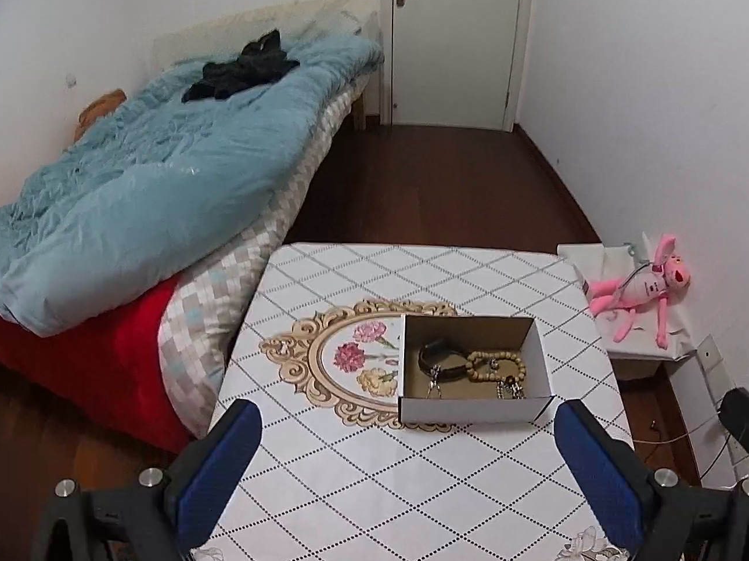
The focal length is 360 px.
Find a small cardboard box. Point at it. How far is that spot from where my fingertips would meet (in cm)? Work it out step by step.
Where the fingertips would meet: at (405, 390), depth ≈ 13.1 cm
Small cardboard box: at (465, 401), depth ≈ 37.3 cm
Forward = object depth - fingertip depth = 37.3 - 13.1 = 24.2 cm
Right of the fingertips ≈ 6.4 cm
Down from the fingertips ≈ 7.9 cm
Straight-line distance = sqrt(forward^2 + right^2 + down^2) = sqrt(24.2^2 + 6.4^2 + 7.9^2) = 26.2 cm
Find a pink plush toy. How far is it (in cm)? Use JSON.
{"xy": [642, 286], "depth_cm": 85.0}
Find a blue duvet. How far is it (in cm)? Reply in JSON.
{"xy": [165, 179], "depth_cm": 49.0}
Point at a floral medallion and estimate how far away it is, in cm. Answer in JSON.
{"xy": [339, 357], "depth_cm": 48.3}
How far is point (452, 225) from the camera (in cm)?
144.7
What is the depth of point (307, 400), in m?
0.435
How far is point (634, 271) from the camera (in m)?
0.889
